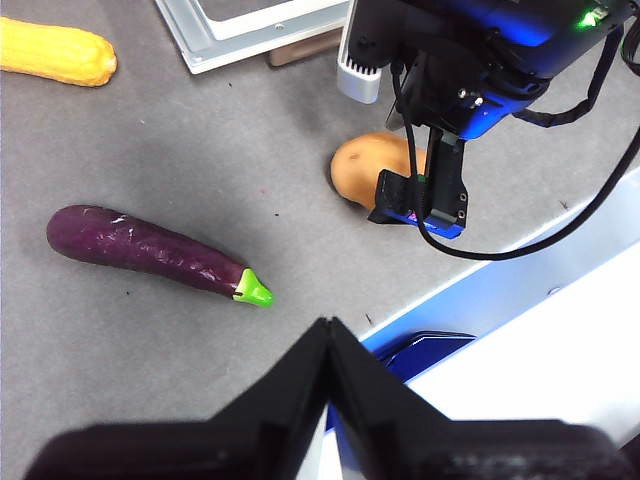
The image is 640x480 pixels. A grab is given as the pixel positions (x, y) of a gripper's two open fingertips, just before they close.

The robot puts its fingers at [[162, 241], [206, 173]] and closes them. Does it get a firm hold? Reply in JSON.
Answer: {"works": false, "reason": "finger_hits_object"}

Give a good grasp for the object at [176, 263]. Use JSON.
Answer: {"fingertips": [[156, 294], [181, 224]]}

